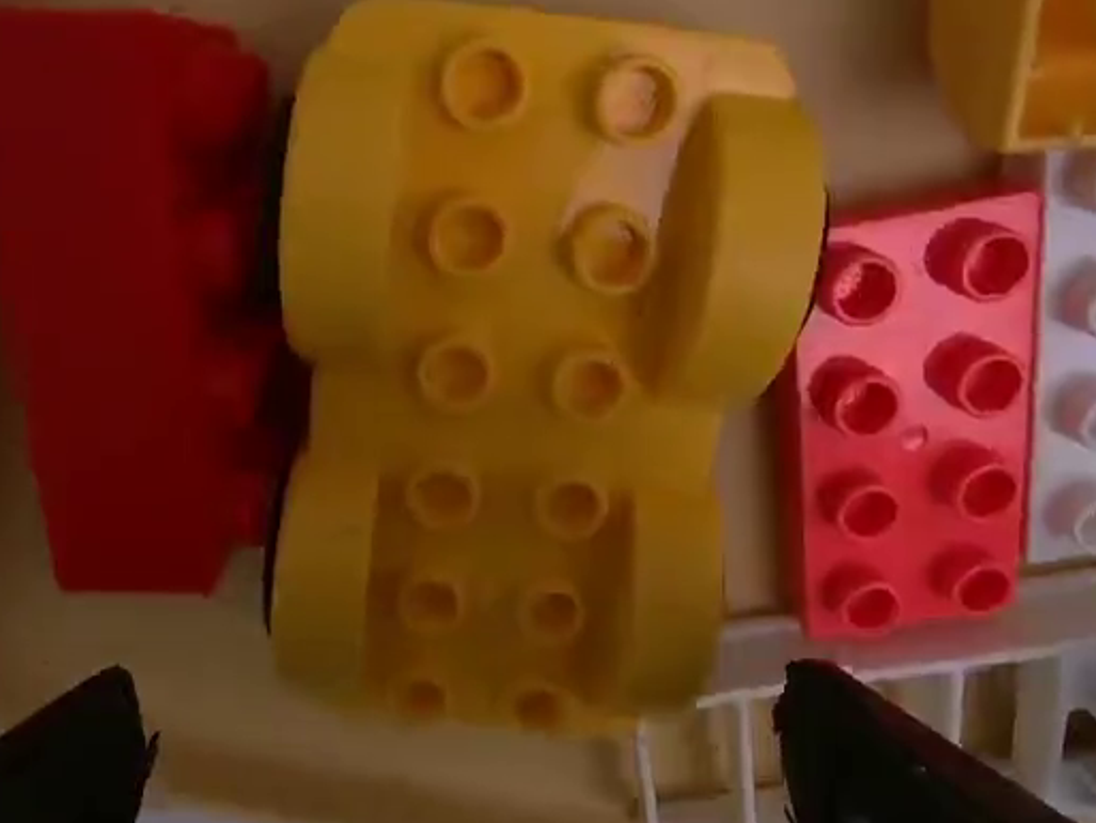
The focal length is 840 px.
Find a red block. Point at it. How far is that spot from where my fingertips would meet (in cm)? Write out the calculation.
Where the fingertips would meet: pixel (464, 713), depth: about 9.5 cm
Red block: pixel (103, 298), depth: about 8.7 cm
Ahead = object depth - fingertip depth = 8.7 - 9.5 = -0.8 cm
Right of the fingertips: about -3.8 cm
Down from the fingertips: about -4.6 cm
Total distance = sqrt(ahead^2 + right^2 + down^2) = sqrt((-0.8)^2 + (-3.8)^2 + (-4.6)^2) = 6.0 cm
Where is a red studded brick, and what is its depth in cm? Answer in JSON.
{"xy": [924, 413], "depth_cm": 11.4}
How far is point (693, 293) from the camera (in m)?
0.088
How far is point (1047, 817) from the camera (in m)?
0.061
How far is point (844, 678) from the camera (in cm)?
8.5
